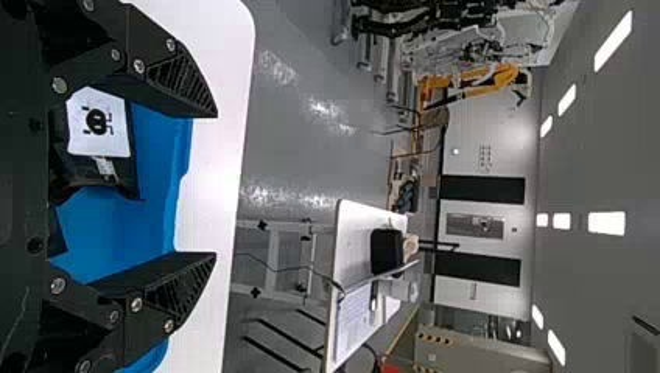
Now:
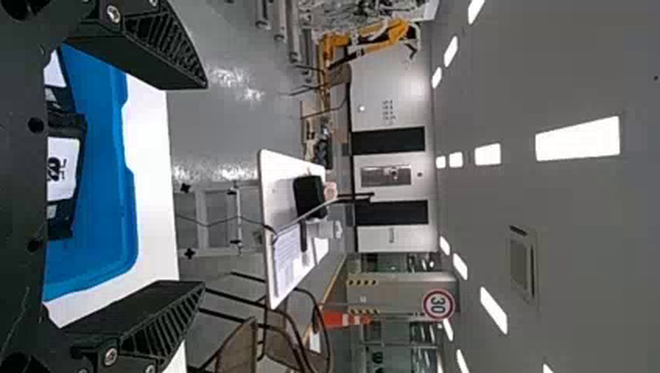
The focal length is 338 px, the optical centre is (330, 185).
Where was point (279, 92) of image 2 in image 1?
[371, 130]
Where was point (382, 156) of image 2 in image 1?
[472, 204]
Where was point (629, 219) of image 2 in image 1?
out of view
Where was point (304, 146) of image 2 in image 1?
[389, 186]
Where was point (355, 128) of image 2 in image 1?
[446, 171]
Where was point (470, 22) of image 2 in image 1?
[596, 70]
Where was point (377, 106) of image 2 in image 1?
[473, 151]
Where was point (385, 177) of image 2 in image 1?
[473, 227]
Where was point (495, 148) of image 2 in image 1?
[617, 216]
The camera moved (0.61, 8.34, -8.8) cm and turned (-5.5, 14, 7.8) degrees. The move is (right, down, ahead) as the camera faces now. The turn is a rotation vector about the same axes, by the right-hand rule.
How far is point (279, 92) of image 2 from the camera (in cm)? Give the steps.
Match in image 1: (371, 130)
Lens distortion: small
With the camera's turn undone = (371, 130) rotated by (5.5, -14, -7.8) degrees = (278, 96)
Shift in y = 96 - 92 = 4 px, too small to triangulate
Depth ≈ 383.0 cm
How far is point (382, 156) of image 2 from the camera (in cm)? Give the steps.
Match in image 1: (472, 204)
Lens distortion: small
With the camera's turn undone = (472, 204) rotated by (5.5, -14, -7.8) degrees = (382, 159)
Shift in y = 159 - 156 = 3 px, too small to triangulate
Depth ≈ 800.1 cm
